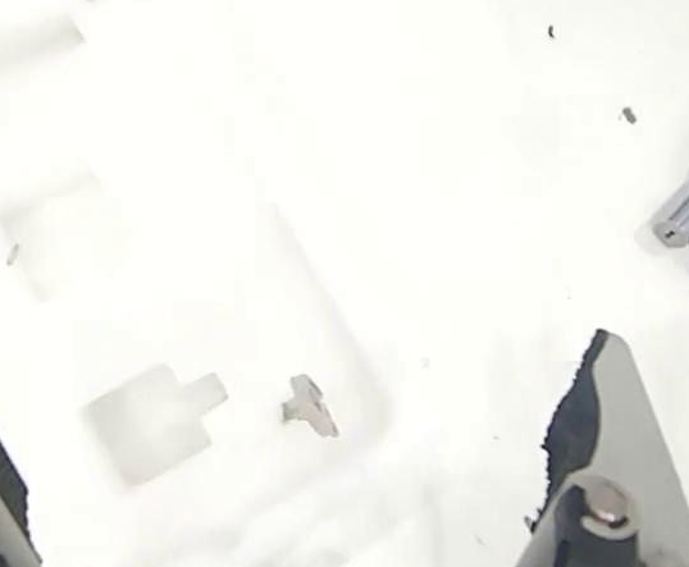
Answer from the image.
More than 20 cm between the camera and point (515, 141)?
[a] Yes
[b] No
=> a
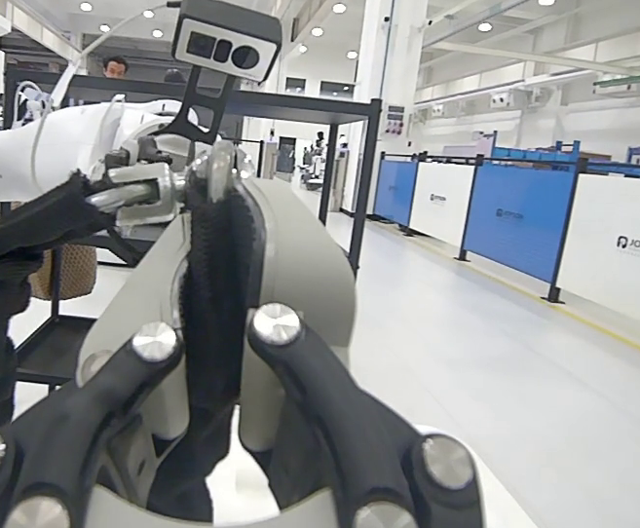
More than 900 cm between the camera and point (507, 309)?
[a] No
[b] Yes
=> a
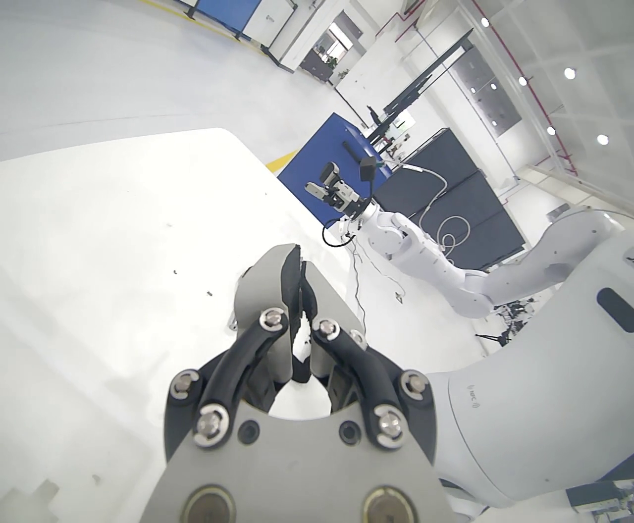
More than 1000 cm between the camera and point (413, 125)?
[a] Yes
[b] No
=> b
